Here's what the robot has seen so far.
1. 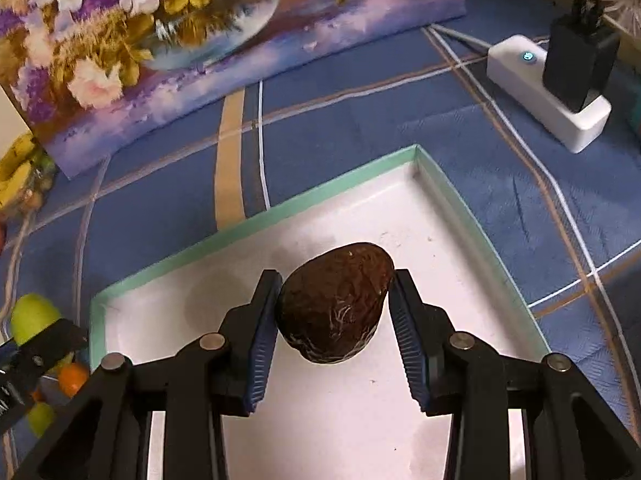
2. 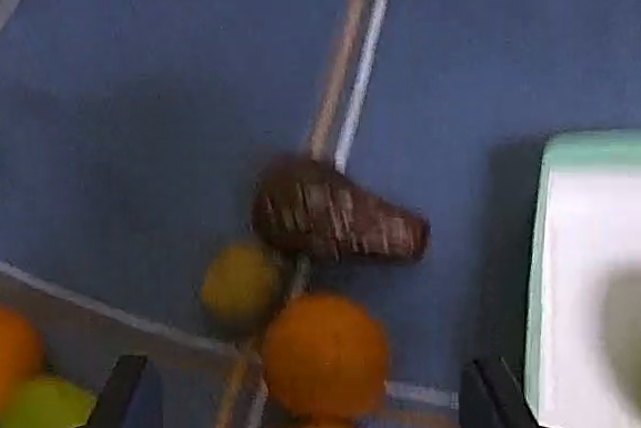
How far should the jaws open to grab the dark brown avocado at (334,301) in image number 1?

Approximately 3.2 cm

